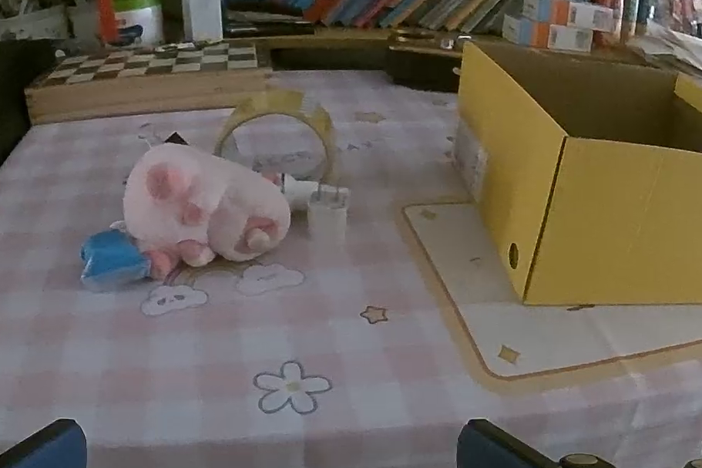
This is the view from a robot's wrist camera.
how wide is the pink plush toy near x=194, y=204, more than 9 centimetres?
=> nope
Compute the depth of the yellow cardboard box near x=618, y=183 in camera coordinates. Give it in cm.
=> The camera is 28.7 centimetres from the yellow cardboard box near x=618, y=183.
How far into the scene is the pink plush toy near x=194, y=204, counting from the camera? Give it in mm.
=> It's roughly 348 millimetres from the lens.
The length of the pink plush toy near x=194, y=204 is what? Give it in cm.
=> It measures roughly 10.1 centimetres.
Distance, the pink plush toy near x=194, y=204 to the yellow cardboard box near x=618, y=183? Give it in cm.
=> About 25.6 centimetres, straight-line.
